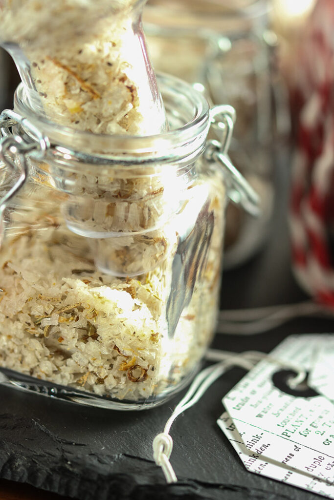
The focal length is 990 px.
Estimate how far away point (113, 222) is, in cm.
26.8
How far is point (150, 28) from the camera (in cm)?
33.7
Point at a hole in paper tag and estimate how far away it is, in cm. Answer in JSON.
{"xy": [287, 387], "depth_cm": 31.1}
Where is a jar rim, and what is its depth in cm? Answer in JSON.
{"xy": [126, 142], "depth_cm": 26.0}
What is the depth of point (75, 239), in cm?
27.5
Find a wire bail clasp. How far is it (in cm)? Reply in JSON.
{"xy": [222, 157], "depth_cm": 29.4}
